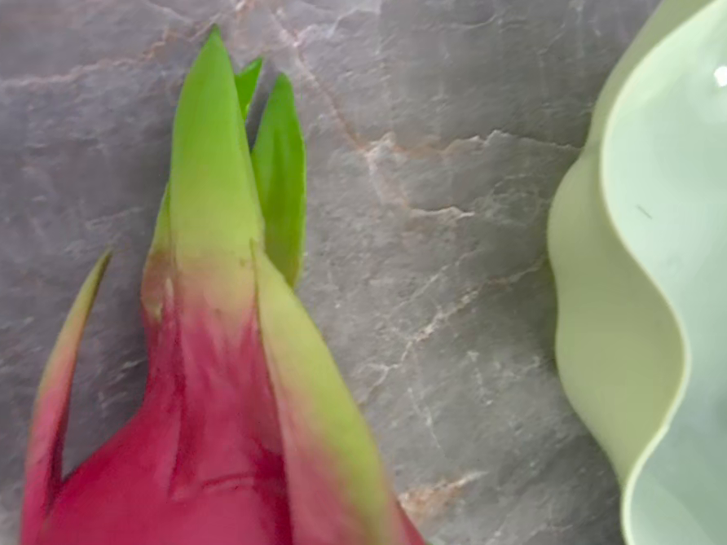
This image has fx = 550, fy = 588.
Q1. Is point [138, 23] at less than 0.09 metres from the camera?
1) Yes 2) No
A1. 2

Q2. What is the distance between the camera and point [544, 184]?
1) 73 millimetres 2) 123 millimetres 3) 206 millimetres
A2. 3

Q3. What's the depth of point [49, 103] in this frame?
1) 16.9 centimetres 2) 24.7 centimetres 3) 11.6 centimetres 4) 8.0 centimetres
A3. 3

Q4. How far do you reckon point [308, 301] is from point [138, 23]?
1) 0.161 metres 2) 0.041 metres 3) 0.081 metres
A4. 3

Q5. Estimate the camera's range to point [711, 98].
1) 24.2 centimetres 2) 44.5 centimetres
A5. 1

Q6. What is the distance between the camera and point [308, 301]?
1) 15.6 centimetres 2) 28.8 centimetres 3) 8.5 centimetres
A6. 1

